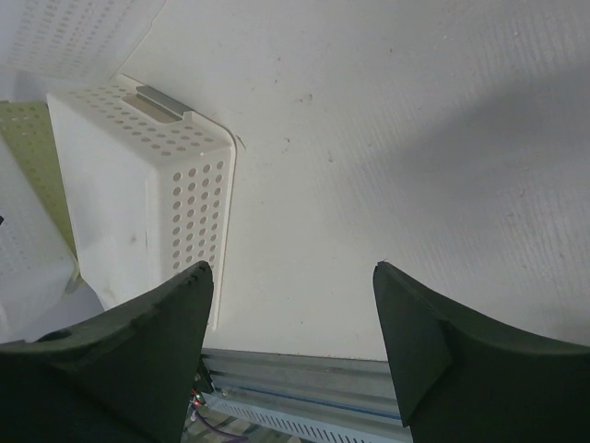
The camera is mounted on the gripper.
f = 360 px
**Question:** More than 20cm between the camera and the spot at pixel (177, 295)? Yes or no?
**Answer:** No

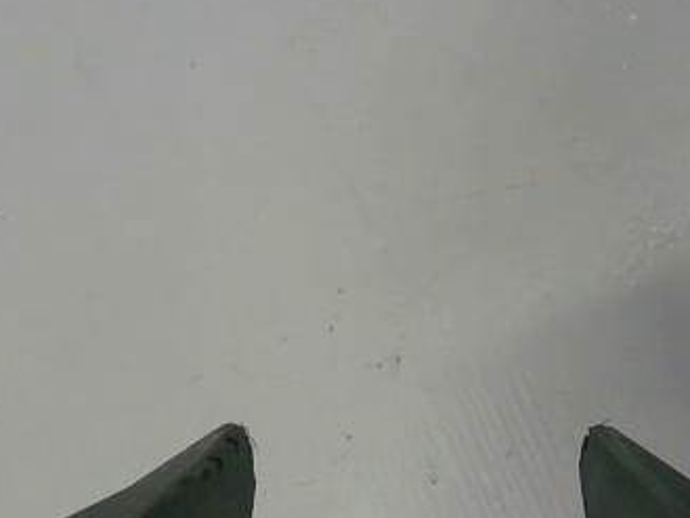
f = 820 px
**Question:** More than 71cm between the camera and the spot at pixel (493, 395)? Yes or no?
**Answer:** No

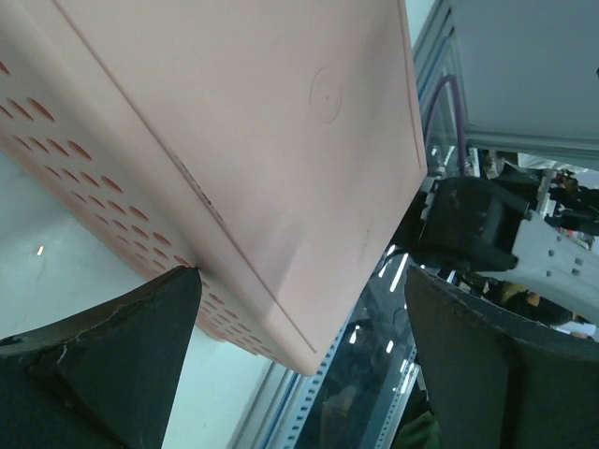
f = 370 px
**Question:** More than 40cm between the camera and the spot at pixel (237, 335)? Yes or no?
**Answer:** No

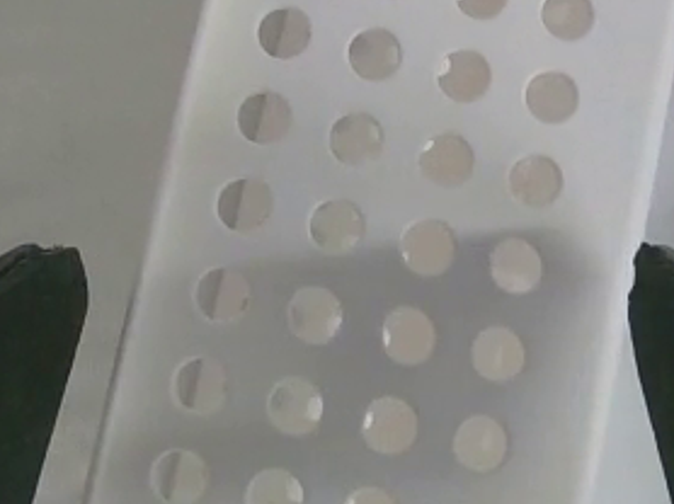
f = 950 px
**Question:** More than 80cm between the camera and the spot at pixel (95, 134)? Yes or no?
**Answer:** No

